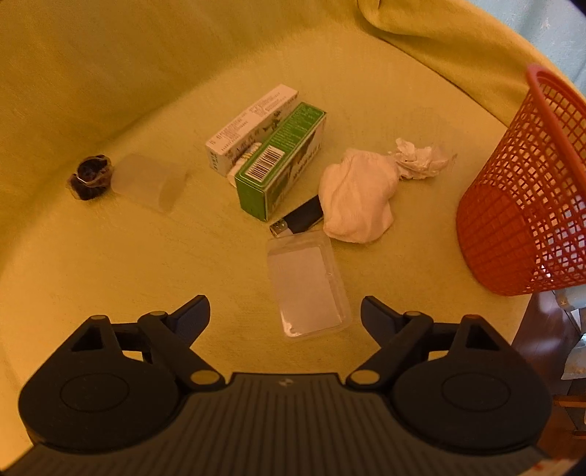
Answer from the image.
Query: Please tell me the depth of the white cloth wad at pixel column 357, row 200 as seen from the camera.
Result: Roughly 0.222 meters.
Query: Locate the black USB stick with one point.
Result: column 299, row 220
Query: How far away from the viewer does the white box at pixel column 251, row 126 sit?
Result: Roughly 0.248 meters.
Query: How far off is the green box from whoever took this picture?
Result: Roughly 0.219 meters.
